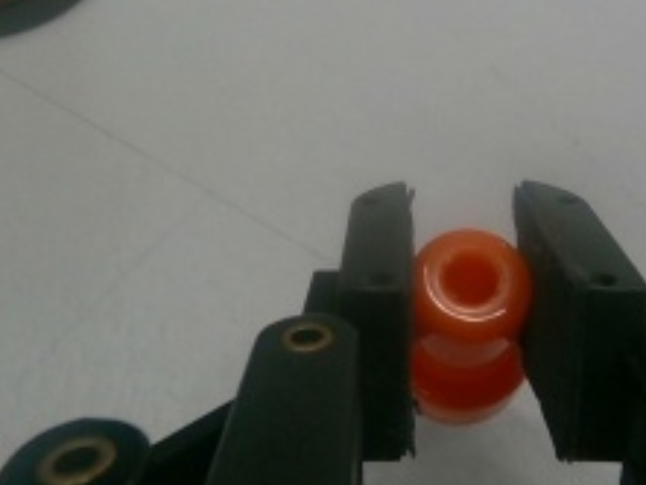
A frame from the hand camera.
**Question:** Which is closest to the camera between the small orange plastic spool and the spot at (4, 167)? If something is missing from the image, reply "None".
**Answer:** The small orange plastic spool.

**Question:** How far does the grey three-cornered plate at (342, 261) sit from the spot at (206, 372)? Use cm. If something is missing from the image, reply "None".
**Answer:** None

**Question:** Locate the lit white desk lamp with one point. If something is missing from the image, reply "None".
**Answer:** None

